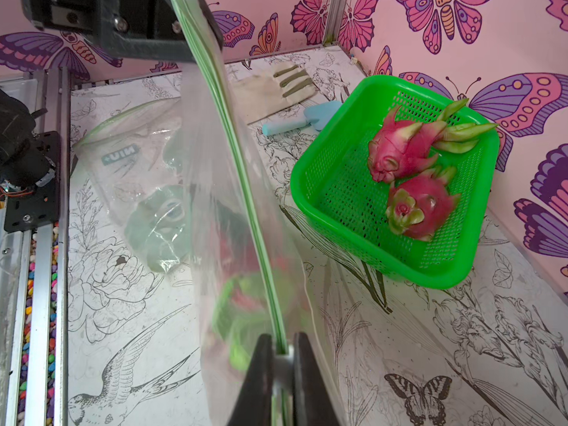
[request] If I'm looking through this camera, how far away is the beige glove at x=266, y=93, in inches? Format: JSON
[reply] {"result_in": 24.5}
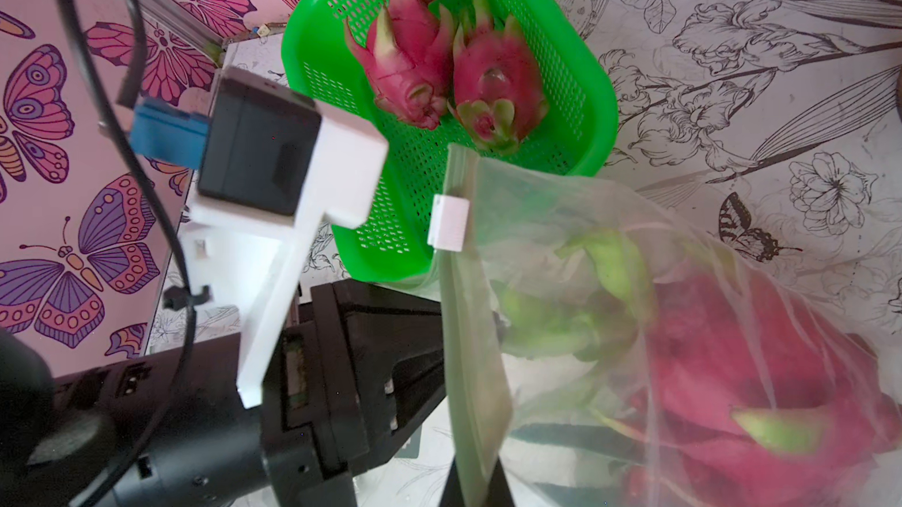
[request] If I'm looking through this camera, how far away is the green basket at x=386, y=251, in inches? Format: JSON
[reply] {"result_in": 15.4}
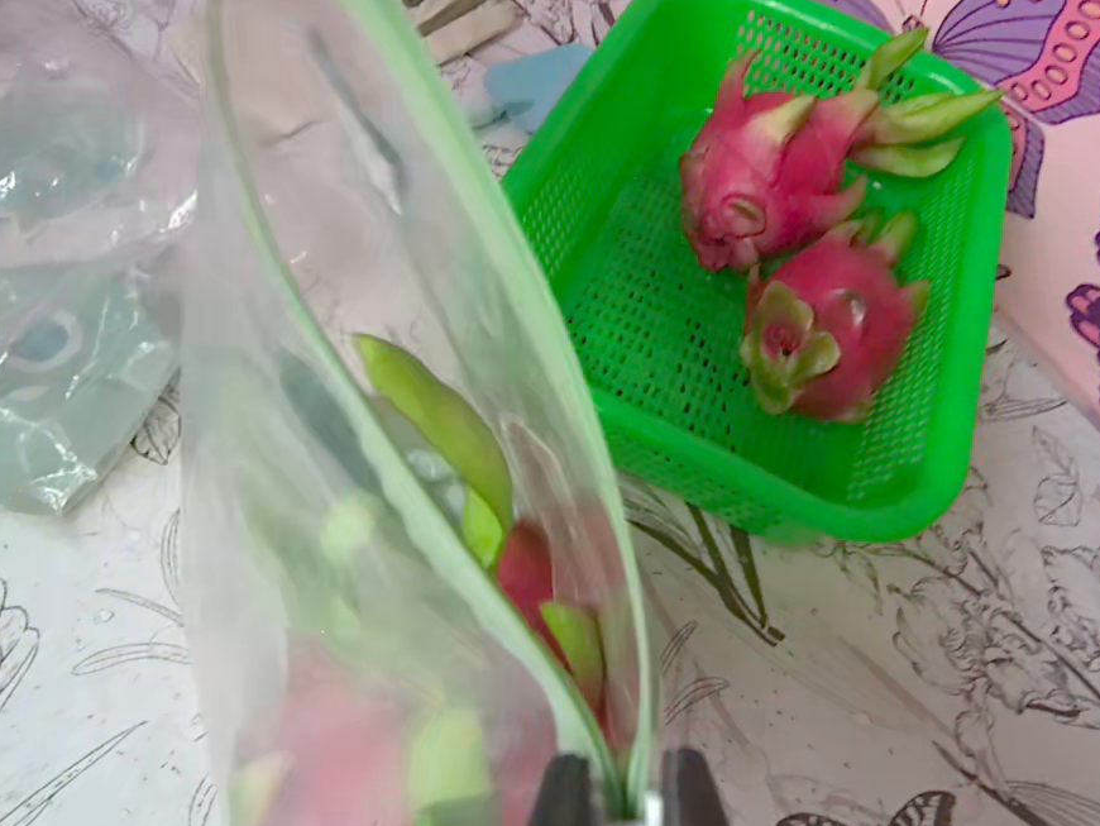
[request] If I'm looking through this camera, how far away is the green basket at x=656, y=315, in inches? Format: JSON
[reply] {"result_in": 21.5}
